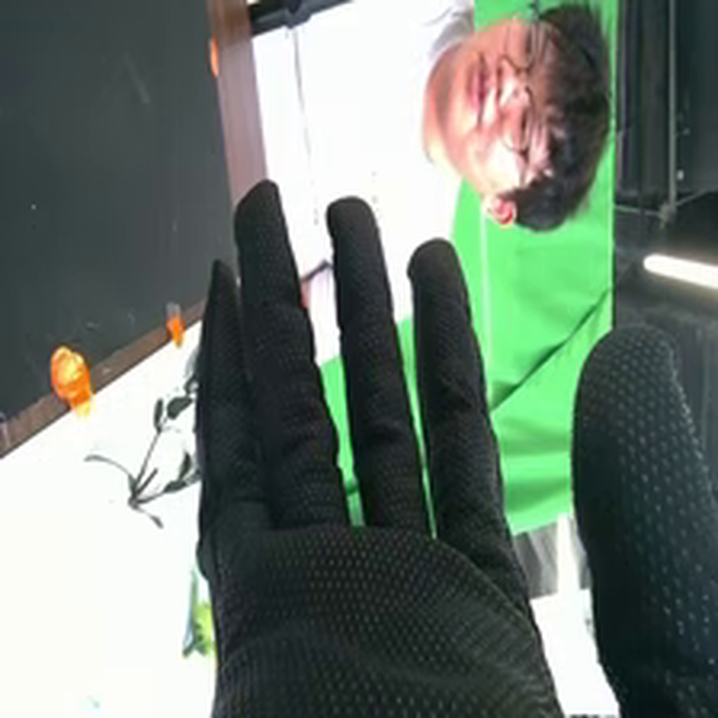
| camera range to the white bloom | Not in the image. |
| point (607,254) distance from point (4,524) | 1688 mm. |
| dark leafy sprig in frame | Y. |
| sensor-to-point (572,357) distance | 1429 mm. |
